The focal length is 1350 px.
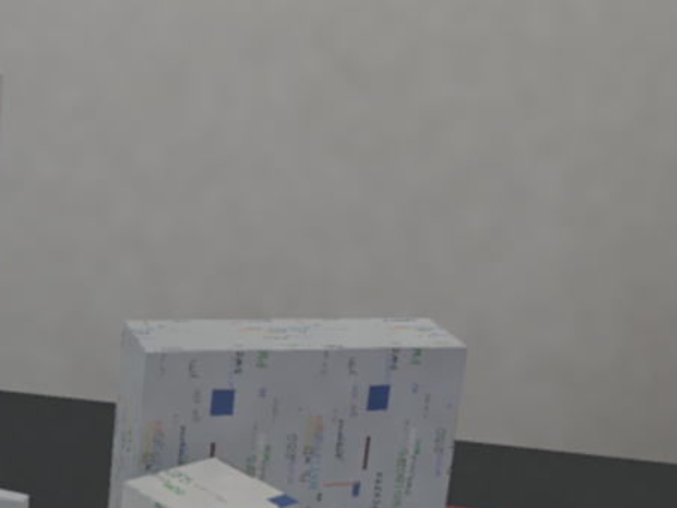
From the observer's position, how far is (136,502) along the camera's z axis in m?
0.71

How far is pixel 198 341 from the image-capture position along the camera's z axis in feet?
2.55

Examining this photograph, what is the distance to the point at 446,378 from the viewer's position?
831 millimetres

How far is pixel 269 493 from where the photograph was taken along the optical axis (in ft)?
2.38
